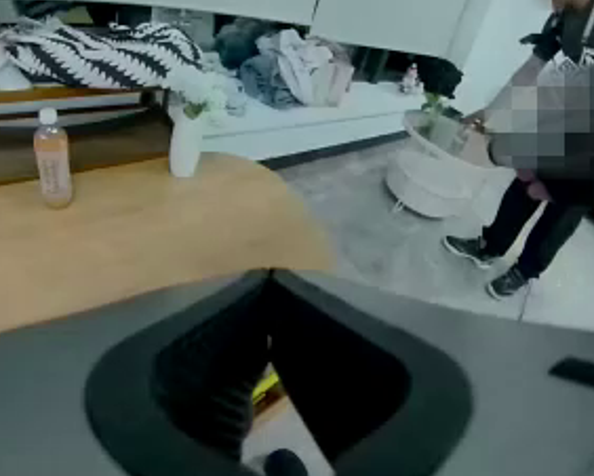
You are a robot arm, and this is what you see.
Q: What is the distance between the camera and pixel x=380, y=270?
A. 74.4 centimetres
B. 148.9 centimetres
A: B. 148.9 centimetres
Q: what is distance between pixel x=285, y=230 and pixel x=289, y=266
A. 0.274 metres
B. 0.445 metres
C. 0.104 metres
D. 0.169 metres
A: C. 0.104 metres
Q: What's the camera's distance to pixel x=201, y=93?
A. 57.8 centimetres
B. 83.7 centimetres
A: A. 57.8 centimetres
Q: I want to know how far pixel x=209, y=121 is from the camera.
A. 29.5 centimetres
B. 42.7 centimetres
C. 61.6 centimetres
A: C. 61.6 centimetres
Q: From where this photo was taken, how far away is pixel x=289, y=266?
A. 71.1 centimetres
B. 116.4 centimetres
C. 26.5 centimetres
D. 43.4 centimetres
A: A. 71.1 centimetres
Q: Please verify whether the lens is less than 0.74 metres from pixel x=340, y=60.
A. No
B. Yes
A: A. No
